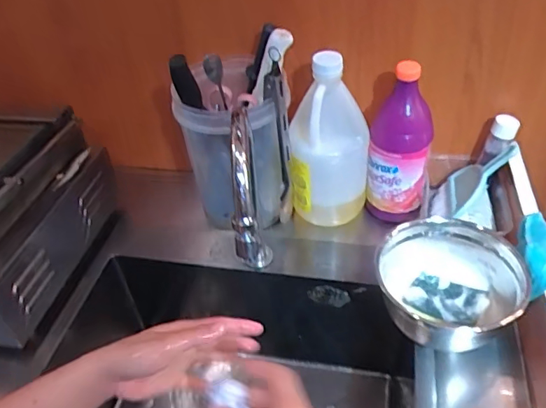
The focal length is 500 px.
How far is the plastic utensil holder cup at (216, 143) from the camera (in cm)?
74.0
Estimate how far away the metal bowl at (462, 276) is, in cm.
60.2
